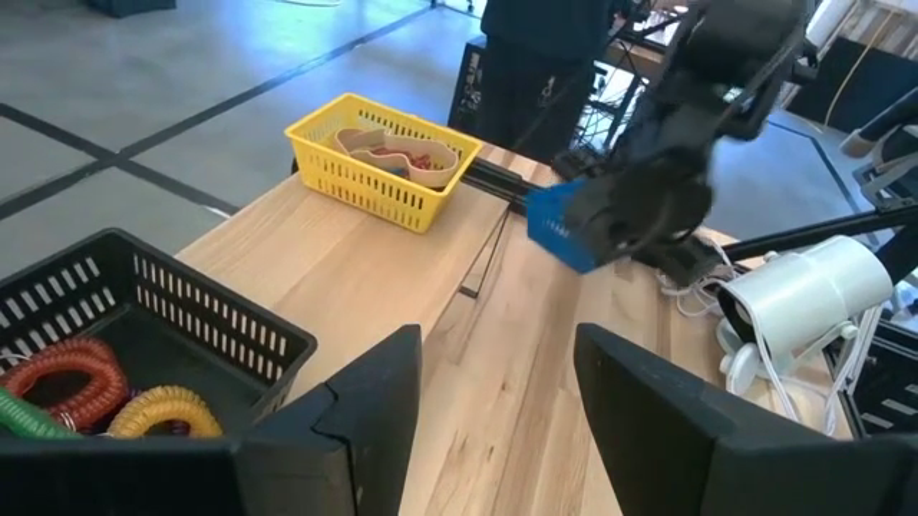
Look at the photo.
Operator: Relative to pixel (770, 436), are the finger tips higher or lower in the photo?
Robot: Higher
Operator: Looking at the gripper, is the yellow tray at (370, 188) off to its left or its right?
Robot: left
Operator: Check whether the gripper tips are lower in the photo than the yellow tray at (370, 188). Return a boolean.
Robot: True
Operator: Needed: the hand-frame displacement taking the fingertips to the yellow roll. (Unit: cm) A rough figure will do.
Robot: left by 16, then down by 9, then forward by 10
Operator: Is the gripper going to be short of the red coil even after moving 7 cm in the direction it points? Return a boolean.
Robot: True
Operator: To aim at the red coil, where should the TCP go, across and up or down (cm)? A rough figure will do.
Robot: left by 22, then down by 8
